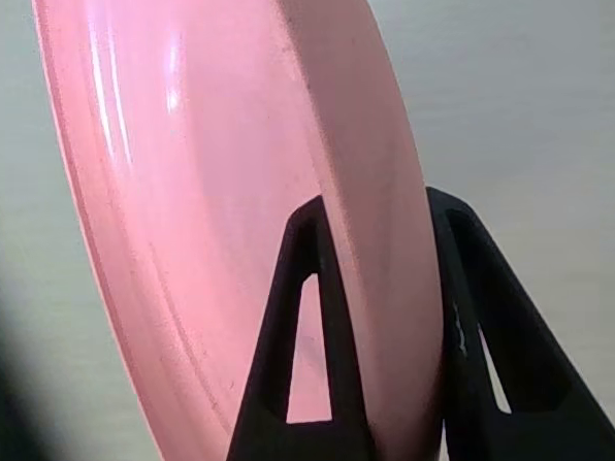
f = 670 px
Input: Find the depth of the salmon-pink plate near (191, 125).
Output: approx. 20.6 cm
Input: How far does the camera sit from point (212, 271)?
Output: approx. 21.0 cm
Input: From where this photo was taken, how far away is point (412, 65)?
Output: approx. 38.1 cm
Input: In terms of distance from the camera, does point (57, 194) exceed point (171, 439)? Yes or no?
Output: yes
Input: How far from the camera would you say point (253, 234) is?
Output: approx. 18.6 cm
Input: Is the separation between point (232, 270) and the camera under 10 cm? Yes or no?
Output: no
